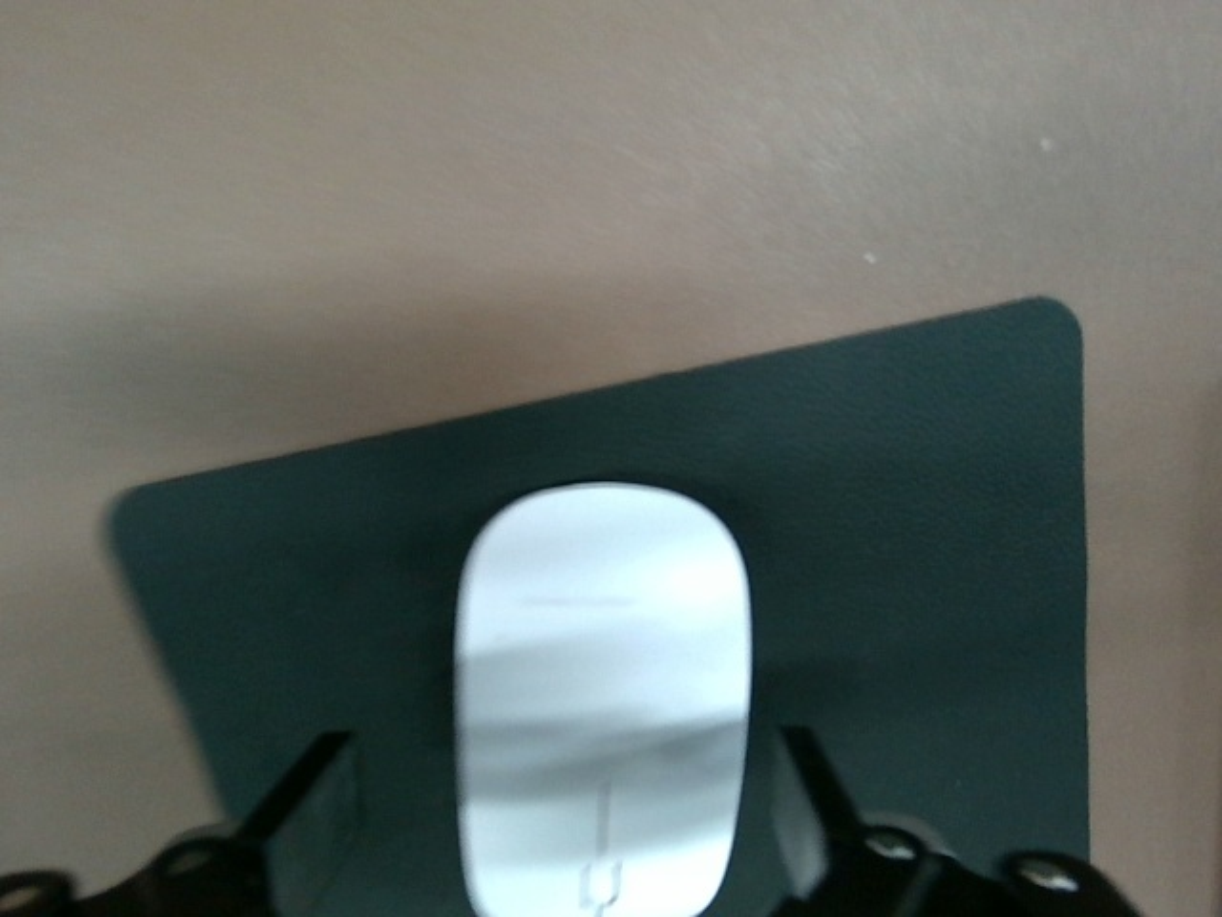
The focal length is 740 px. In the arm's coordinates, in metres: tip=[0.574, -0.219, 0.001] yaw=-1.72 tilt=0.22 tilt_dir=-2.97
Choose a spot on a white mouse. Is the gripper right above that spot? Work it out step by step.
White mouse: pixel (600, 688)
Where the gripper would land: (570, 746)
Offset right in the image: about 0.007 m
Offset up in the image: about 0.021 m
Image right, in the arm's axes = (cos(yaw), sin(yaw)) = (cos(-1.72), sin(-1.72)) = (-0.149, -0.989)
Image up, in the arm's axes = (-sin(yaw), cos(yaw)) = (0.989, -0.149)
Move = offset right * image right + offset up * image up = 0.007 * (-0.149, -0.989) + 0.021 * (0.989, -0.149) = (0.020, -0.010) m
Target = tip + move = (0.574, -0.219) + (0.020, -0.010) = (0.594, -0.229) m
Distance to move = sqrt(0.020^2 + (-0.010)^2) = 0.022 m
Lined up (within 0.02 m)? 0.022 >= 0.02, so no
